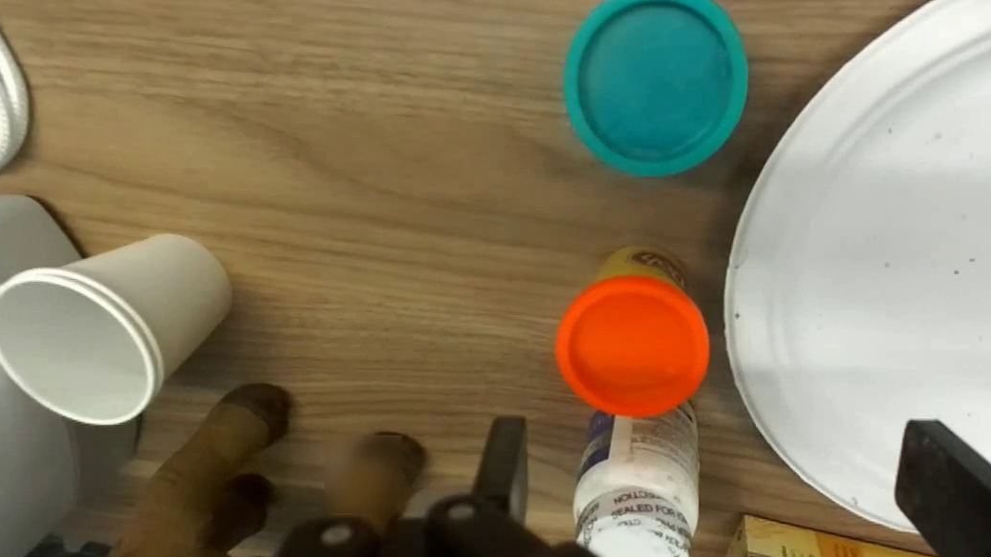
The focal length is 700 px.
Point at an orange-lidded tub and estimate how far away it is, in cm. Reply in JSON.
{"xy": [634, 344], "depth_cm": 23.3}
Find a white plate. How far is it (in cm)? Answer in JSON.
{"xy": [800, 315], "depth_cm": 26.9}
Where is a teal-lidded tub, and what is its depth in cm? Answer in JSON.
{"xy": [656, 85], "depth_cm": 19.6}
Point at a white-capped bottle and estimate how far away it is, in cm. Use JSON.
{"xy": [644, 494], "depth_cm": 23.3}
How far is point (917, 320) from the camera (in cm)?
26.9
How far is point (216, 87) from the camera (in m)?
0.27
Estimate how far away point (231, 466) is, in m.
0.30
